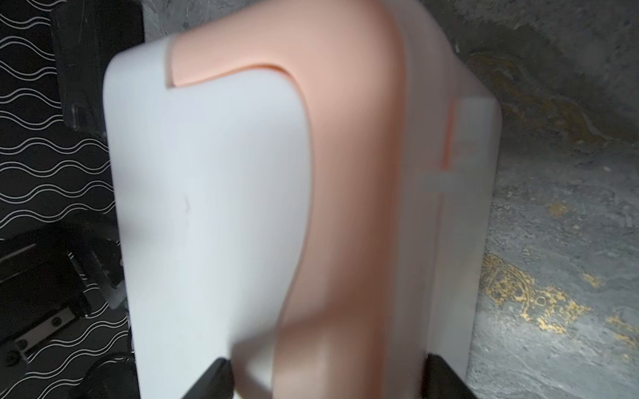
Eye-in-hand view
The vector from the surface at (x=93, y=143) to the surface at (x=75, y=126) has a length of 9 cm.
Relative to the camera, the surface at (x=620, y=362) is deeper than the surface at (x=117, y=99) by 3 cm.
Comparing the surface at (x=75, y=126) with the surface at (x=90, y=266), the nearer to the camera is the surface at (x=90, y=266).
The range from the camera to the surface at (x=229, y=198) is 8 cm.
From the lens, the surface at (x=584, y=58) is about 14 cm away.
